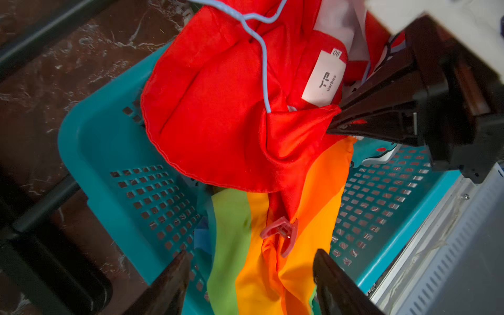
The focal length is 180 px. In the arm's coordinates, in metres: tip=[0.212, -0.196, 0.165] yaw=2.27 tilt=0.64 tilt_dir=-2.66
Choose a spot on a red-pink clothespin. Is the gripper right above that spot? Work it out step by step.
Red-pink clothespin: pixel (281, 231)
Spot straight below the gripper: (242, 233)
Offset right in the picture ≈ 0.033 m
Offset up in the picture ≈ -0.001 m
Picture right, in the arm's axes = (cos(yaw), sin(yaw)) = (cos(2.27), sin(2.27)) = (-0.644, 0.765)
Picture up, in the arm's axes = (-sin(yaw), cos(yaw)) = (-0.765, -0.644)
Move = offset right × picture right + offset up × picture up = 0.033 × (-0.644, 0.765) + (-0.001) × (-0.765, -0.644) = (-0.020, 0.026) m
Goal = tip + move = (0.212, -0.196) + (-0.020, 0.026) = (0.192, -0.170) m
Distance to move = √((-0.020)² + 0.026²) = 0.033 m
Lined up (within 0.02 m)? 0.033 ≥ 0.02, so no
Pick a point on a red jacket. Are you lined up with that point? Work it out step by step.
Red jacket: pixel (218, 109)
Spot straight below the gripper: (242, 233)
Offset right in the picture ≈ -0.022 m
Offset up in the picture ≈ 0.101 m
Picture right, in the arm's axes = (cos(yaw), sin(yaw)) = (cos(2.27), sin(2.27)) = (-0.644, 0.765)
Picture up, in the arm's axes = (-sin(yaw), cos(yaw)) = (-0.765, -0.644)
Move = offset right × picture right + offset up × picture up = -0.022 × (-0.644, 0.765) + 0.101 × (-0.765, -0.644) = (-0.063, -0.082) m
Goal = tip + move = (0.212, -0.196) + (-0.063, -0.082) = (0.149, -0.278) m
Distance to move = √((-0.063)² + (-0.082)²) = 0.103 m
Lined up (within 0.02 m)? 0.103 ≥ 0.02, so no
